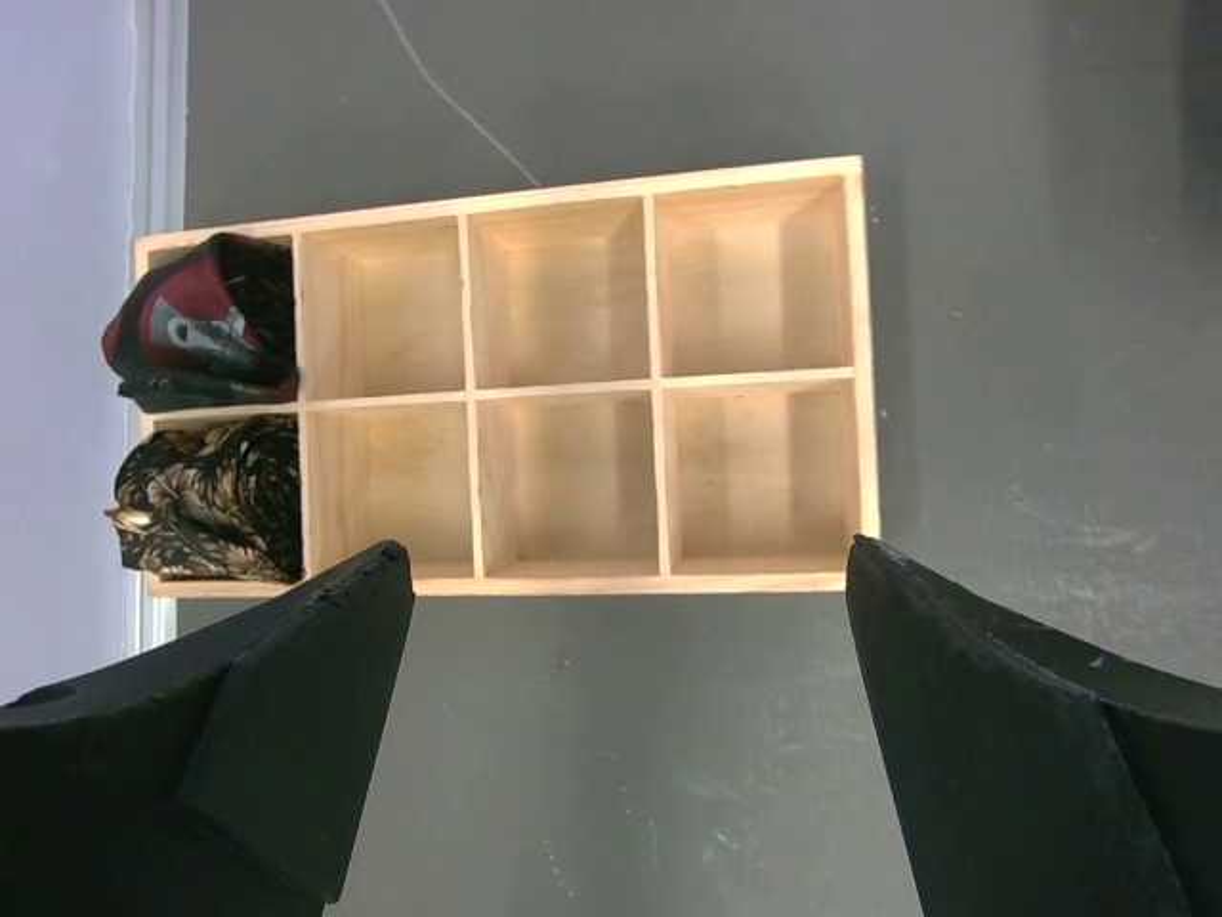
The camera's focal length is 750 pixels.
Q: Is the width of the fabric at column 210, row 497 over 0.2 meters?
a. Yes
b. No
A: b.
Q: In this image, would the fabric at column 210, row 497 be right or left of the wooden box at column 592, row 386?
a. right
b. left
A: b.
